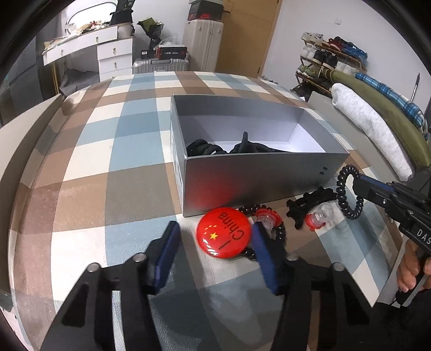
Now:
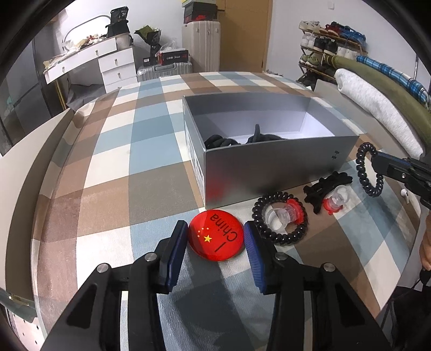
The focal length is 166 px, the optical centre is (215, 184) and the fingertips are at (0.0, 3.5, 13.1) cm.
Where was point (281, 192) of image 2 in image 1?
[262, 204]
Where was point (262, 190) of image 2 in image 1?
[242, 201]
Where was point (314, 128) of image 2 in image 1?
[303, 141]
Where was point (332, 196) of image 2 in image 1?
[316, 212]
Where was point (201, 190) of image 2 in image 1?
[180, 195]
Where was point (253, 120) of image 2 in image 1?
[242, 127]
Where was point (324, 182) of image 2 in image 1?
[309, 197]
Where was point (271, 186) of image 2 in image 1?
[252, 197]
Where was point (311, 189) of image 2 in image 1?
[294, 203]
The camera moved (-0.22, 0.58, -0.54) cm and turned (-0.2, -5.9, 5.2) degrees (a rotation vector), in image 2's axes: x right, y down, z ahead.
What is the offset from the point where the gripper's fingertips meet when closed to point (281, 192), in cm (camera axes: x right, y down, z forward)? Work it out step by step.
In image 1: (262, 204)
Lens distortion: small
Corrected for the turn = (262, 204) rotated by (0.2, 5.9, -5.2) degrees = (283, 199)
Shift in y = 199 − 192 = 7 px, too small to triangulate
Depth ≈ 14.7 cm
Right of the camera ≈ 6.2 cm
Down from the camera ≈ 0.8 cm
From the fingertips = (right, down, depth) − fingertips = (6.2, 0.8, 14.7) − (0.0, 3.5, 13.1) = (6.2, -2.7, 1.6) cm
Between the fingers? no
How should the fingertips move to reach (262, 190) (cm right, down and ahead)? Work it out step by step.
In image 1: (242, 201)
Lens distortion: small
Corrected for the turn = (242, 201) rotated by (0.2, 5.9, -5.2) degrees = (261, 197)
Shift in y = 197 − 190 = 7 px, too small to triangulate
Depth ≈ 14.4 cm
Right of the camera = (x − centre x) × depth / focal length = (262 − 215) × 14.4 / 166 = 4.1 cm
Down from the camera = (y − centre y) × depth / focal length = (190 − 184) × 14.4 / 166 = 0.5 cm
From the fingertips = (right, down, depth) − fingertips = (4.1, 0.5, 14.4) − (0.0, 3.5, 13.1) = (4.1, -3.0, 1.3) cm
Between the fingers? no
